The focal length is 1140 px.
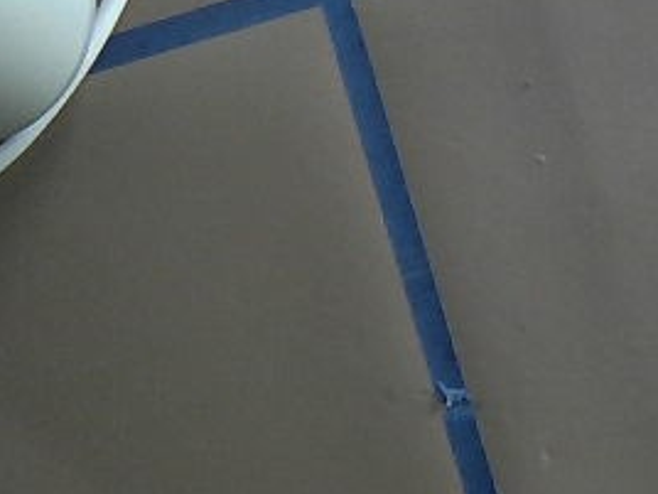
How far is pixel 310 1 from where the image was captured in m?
0.362

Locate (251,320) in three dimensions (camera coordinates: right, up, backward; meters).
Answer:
(-0.024, -0.023, -0.360)

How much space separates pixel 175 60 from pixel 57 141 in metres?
0.045

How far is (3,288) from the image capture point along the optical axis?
1.213ft

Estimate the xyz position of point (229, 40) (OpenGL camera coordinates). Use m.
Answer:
(-0.030, 0.063, -0.364)

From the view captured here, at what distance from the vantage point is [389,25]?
1.176ft

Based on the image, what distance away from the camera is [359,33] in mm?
360

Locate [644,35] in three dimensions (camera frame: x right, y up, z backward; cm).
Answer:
(9.6, 6.5, -34.9)

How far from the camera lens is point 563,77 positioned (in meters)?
0.352

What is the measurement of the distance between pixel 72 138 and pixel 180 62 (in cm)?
4.1

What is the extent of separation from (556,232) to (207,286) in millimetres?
110

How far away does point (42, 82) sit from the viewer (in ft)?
1.070

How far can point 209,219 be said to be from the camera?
1.191 feet

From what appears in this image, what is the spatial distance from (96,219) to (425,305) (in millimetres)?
106

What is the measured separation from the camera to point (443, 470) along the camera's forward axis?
35.2 centimetres

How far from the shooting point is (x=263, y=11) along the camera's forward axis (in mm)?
363

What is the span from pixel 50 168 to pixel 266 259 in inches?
2.88

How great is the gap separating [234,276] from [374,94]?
2.80 inches
